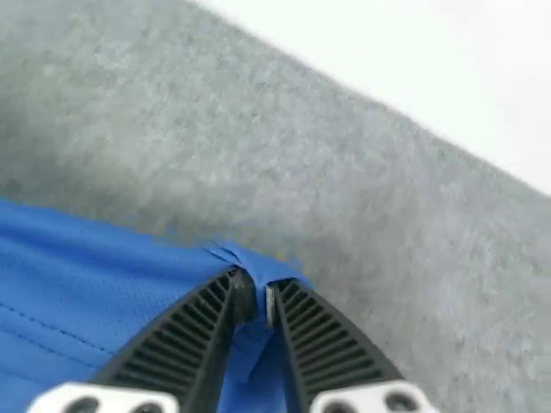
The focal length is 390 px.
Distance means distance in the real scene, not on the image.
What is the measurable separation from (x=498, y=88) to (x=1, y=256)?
312 mm

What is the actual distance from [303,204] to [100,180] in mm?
122

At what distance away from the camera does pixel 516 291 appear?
29.2 centimetres

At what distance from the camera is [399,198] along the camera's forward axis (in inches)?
11.06

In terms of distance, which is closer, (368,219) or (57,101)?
(57,101)

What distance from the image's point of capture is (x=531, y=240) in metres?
0.312

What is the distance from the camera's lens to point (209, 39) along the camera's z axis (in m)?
0.269

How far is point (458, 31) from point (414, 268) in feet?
0.520

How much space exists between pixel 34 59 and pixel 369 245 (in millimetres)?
235

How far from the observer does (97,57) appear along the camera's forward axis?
0.239 meters

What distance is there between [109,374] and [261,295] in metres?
0.056

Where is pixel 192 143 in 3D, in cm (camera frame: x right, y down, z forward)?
(-5.7, -4.0, 24.2)

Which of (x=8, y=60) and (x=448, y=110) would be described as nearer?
(x=8, y=60)

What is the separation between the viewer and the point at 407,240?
27.3 cm

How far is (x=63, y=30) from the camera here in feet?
0.776

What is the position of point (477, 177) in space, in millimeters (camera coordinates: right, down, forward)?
(155, -23, 313)

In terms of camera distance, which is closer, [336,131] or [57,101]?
[57,101]

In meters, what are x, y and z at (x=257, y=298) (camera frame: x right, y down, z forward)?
(-0.009, 0.030, 0.128)

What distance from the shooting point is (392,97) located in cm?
30.7

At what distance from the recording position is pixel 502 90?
0.907 feet

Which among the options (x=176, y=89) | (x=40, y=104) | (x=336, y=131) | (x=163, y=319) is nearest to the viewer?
(x=163, y=319)

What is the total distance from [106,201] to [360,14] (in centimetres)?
20.2

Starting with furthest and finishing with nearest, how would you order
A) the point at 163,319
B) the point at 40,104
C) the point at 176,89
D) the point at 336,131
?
the point at 336,131 → the point at 176,89 → the point at 40,104 → the point at 163,319
